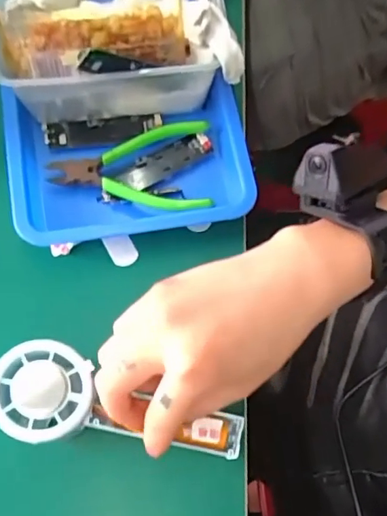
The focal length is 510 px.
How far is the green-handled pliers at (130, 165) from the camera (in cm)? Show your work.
Edges: (49, 170), (213, 149)
Real size across the view ≈ 12.4 cm
Apparent size = √((213 − 49)² + (170 − 149)²) = 165 px
Depth = focal length × real size / apparent size = 510 × 12.4 / 165 = 38.3 cm
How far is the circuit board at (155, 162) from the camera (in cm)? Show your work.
Edges: (123, 184), (211, 139)
Real size across the view ≈ 7.6 cm
Apparent size = √((211 − 123)² + (184 − 139)²) = 99 px
Depth = focal length × real size / apparent size = 510 × 7.6 / 99 = 39.2 cm
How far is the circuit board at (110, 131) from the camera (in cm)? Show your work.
Edges: (44, 135), (161, 126)
Real size across the view ≈ 9.2 cm
Apparent size = √((161 − 44)² + (135 − 126)²) = 117 px
Depth = focal length × real size / apparent size = 510 × 9.2 / 117 = 40.1 cm
